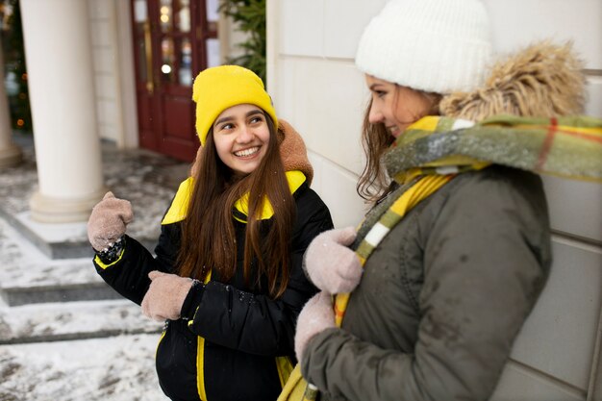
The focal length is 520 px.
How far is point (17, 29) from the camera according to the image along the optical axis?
9117 mm

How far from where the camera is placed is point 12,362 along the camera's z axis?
331 centimetres

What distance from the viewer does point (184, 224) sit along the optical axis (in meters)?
1.73

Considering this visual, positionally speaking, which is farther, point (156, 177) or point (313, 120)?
point (156, 177)

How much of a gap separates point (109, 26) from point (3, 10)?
3.59m

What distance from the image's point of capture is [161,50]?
7.47 meters

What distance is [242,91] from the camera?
1.63m

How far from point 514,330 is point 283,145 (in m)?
1.02

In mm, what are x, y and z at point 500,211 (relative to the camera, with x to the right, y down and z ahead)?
(350, 19, 904)

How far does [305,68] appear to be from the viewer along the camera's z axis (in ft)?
10.4

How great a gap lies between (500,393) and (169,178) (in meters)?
5.34

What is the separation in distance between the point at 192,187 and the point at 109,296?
105 inches

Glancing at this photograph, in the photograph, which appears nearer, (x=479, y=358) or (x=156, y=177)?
(x=479, y=358)

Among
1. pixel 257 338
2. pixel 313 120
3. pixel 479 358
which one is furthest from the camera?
pixel 313 120

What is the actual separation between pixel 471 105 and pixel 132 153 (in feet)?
25.0

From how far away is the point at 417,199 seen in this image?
1054 mm

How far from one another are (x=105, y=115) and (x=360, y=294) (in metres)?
8.52

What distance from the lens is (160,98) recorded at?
303 inches

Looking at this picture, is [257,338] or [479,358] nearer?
[479,358]

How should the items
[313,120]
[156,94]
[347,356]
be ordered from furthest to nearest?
[156,94]
[313,120]
[347,356]

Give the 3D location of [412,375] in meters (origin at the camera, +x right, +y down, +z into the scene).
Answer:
(0.21, 0.32, 0.95)

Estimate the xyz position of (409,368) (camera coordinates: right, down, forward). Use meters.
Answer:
(0.20, 0.31, 0.97)

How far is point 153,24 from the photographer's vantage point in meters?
7.45
